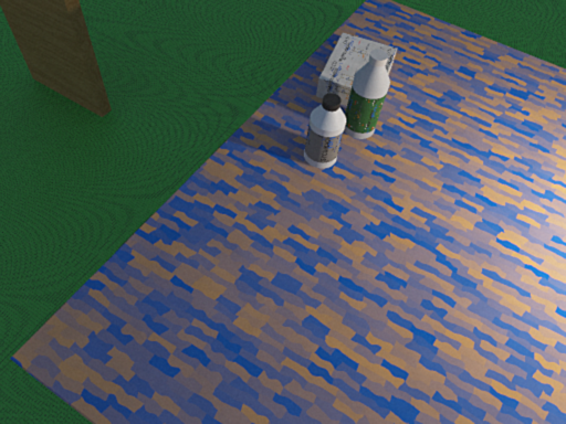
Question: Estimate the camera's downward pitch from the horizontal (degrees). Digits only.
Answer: 55

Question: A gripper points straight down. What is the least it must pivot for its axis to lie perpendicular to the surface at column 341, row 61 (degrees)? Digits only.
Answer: 0

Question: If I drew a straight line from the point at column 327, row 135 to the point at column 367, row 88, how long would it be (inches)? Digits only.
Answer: 4.4

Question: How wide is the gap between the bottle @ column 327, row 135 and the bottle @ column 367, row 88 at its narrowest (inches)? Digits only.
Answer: 2.0

